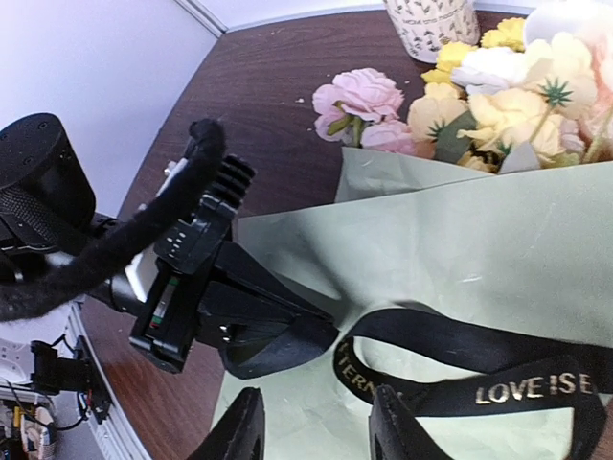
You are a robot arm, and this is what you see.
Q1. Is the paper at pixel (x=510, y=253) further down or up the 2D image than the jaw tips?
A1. up

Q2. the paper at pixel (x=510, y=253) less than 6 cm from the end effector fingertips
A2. no

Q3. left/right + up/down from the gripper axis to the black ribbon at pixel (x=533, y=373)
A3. 10.6 cm to the right, 2.6 cm down

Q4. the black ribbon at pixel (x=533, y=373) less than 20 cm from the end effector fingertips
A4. yes

